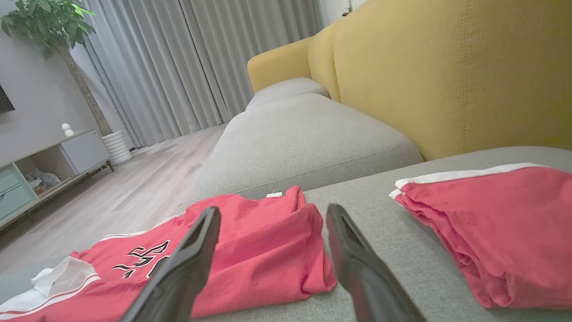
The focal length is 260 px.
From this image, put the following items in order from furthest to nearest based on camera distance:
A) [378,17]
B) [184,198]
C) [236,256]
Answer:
[184,198] > [378,17] > [236,256]

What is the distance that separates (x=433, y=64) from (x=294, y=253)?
484mm

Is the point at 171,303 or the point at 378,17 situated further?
the point at 378,17

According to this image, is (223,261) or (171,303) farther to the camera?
(223,261)

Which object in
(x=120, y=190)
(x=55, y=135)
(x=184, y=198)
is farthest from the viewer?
(x=55, y=135)

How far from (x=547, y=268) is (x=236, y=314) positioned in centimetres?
21.9

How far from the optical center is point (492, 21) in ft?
1.449

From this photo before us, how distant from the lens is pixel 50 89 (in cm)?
262.1

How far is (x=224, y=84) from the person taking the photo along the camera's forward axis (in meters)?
3.581

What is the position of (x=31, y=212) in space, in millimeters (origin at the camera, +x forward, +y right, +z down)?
(2134, -2300, 452)

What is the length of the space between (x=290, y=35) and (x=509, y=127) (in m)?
3.303

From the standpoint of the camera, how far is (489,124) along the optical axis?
19.46 inches

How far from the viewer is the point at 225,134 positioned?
1141 mm

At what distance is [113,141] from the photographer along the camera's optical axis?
293.8cm

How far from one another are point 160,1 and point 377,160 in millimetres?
3700

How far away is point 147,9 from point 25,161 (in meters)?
2.246

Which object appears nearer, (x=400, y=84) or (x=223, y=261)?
(x=223, y=261)

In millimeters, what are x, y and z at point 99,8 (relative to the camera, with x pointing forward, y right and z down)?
(3238, -2292, -1875)

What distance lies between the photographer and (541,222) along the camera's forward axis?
0.637 ft

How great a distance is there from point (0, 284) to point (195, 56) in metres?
3.502

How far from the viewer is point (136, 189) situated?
6.339 feet

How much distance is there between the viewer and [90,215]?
1.678 m

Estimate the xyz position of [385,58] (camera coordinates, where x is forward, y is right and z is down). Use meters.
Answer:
(0.763, 0.269, -0.276)
